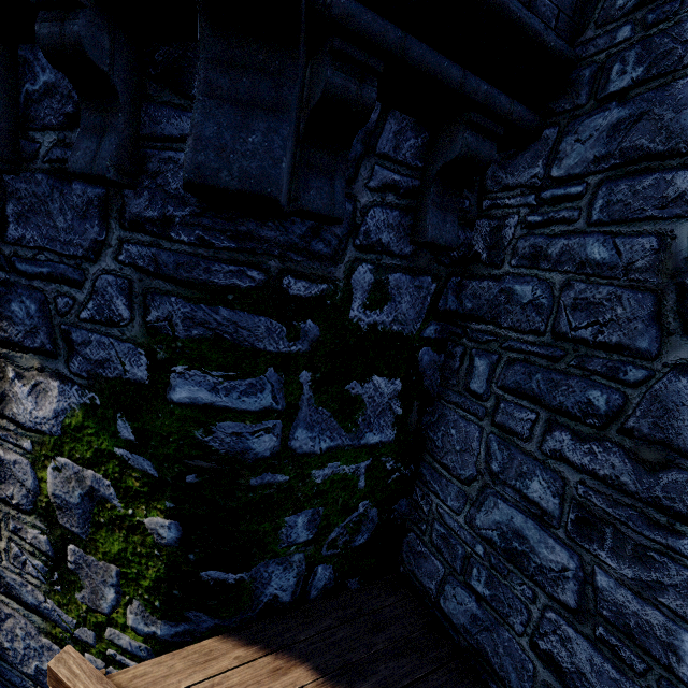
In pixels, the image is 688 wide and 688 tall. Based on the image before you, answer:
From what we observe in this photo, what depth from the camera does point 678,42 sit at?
183 centimetres

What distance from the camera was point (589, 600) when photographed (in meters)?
2.07

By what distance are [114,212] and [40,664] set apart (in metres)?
4.33

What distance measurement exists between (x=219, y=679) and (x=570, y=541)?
8.33 feet

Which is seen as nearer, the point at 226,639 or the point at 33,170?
the point at 33,170

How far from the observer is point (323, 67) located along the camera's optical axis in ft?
5.85

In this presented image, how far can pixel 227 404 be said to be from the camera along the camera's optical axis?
94.5 inches

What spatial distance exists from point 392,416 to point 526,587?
59.3 inches

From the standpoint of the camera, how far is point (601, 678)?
2002 millimetres

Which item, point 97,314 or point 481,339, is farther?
point 481,339

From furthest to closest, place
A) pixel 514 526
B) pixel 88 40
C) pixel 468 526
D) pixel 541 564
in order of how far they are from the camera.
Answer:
pixel 468 526 → pixel 514 526 → pixel 541 564 → pixel 88 40

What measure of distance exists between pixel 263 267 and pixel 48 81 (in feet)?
6.24

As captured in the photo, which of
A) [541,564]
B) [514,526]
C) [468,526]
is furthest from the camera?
[468,526]

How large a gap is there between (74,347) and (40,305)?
1.42 ft

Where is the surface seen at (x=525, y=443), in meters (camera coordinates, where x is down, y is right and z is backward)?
(0.71, 1.30, -2.47)

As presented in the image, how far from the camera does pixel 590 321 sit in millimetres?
2137

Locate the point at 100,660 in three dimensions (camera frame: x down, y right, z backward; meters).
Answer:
(2.79, -2.15, -3.03)

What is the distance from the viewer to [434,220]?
99.7 inches

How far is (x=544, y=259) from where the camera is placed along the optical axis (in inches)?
94.8

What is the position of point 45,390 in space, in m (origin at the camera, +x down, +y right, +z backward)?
(0.37, -2.36, -2.73)

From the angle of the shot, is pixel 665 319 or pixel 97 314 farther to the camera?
pixel 97 314

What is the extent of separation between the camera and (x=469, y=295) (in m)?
2.97

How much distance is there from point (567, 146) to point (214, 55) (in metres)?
2.22
